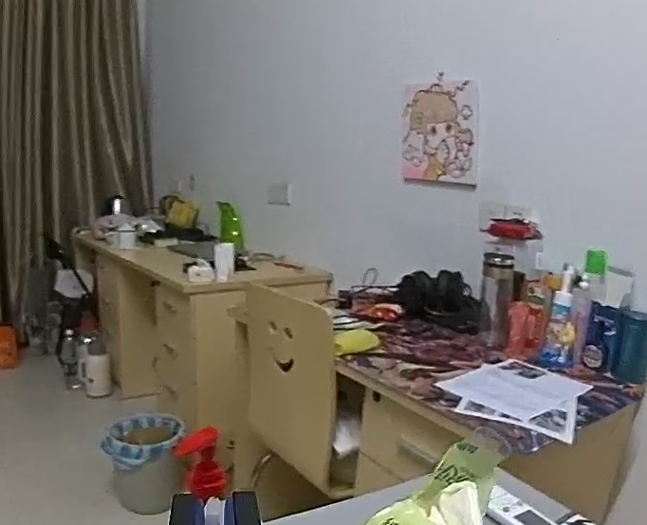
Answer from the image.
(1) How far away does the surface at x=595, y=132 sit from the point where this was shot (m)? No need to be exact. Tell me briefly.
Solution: 1.2 meters from the camera.
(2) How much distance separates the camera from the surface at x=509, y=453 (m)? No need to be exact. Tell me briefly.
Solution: The depth is 0.8 meters.
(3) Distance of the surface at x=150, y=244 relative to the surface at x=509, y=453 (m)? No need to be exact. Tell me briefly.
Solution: 2.3 meters
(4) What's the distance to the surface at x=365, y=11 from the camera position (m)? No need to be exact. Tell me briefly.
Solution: It's roughly 1.9 meters from the lens.
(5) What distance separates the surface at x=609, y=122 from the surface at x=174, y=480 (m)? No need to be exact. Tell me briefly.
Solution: roughly 1.6 meters
